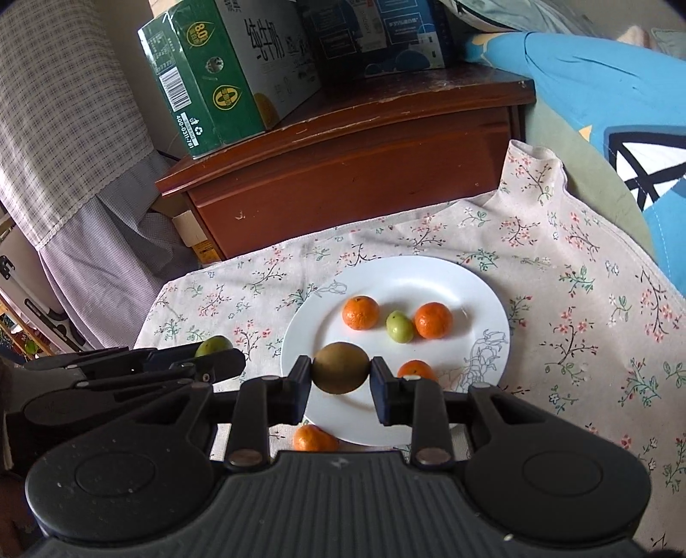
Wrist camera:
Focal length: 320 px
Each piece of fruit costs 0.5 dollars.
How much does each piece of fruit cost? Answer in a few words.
0.5 dollars
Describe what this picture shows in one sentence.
A black gripper holds a round brown item above a plate with orange and green fruit on a floral cloth, with a wooden cabinet and boxes behind.
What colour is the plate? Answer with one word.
White
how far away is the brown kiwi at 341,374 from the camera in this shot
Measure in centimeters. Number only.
14
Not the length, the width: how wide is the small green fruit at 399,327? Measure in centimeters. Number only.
3
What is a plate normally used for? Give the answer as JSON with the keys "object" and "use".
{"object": "plate", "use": "holding or serving food"}
